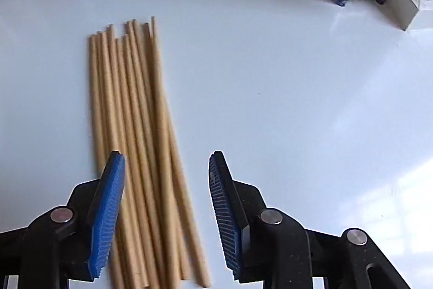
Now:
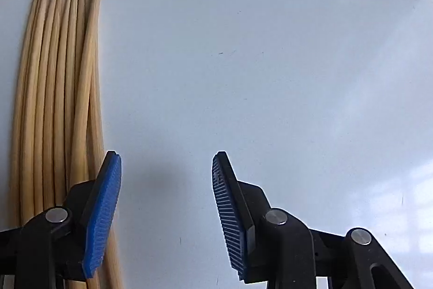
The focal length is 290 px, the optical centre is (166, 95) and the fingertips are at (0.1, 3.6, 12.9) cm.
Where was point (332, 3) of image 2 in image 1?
[334, 47]
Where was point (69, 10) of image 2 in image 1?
[131, 55]
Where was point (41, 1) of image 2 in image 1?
[101, 46]
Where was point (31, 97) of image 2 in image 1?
[113, 131]
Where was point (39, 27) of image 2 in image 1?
[106, 70]
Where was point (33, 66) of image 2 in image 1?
[109, 105]
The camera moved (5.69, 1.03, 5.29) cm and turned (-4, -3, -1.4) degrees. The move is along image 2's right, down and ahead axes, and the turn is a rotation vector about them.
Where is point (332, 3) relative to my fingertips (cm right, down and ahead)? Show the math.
Match in image 1: (334, 47)
Lens distortion: too large to triangulate
Estimated depth: about 18.5 cm
Right of the camera: about 12.6 cm
Down from the camera: about -6.9 cm
From the fingertips = (right, down, depth) - fingertips = (12.6, -6.9, 18.5) - (0.1, 3.6, 12.9) = (12.5, -10.5, 5.6) cm
Between the fingers? no
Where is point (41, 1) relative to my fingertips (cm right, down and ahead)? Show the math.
Match in image 1: (101, 46)
Lens distortion: too large to triangulate
Estimated depth: about 21.5 cm
Right of the camera: about -10.4 cm
Down from the camera: about -7.8 cm
From the fingertips = (right, down, depth) - fingertips = (-10.4, -7.8, 21.5) - (0.1, 3.6, 12.9) = (-10.5, -11.4, 8.6) cm
Between the fingers? no
